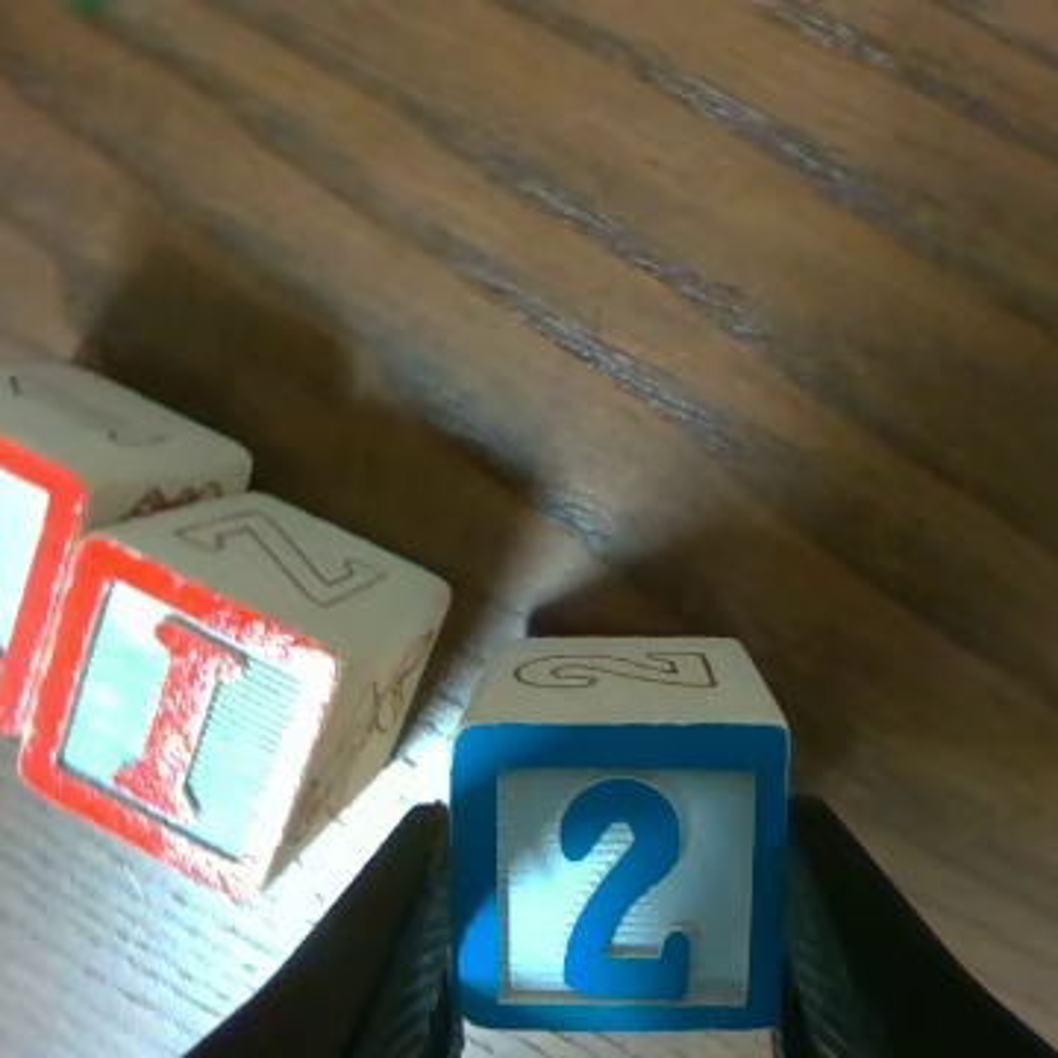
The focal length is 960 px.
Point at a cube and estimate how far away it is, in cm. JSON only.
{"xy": [242, 636], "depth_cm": 9.1}
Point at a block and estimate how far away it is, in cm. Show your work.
Position in the image: (621, 745)
Edge pixels: (454, 834), (786, 834)
Size in the image = 786 - 454 = 332 px
Physical size ≈ 2.9 cm
Distance = focal length · physical size / size in the image = 960 · 2.9 / 332 = 8.4 cm
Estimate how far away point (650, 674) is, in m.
0.097
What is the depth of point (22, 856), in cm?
13.9
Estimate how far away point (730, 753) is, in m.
0.082
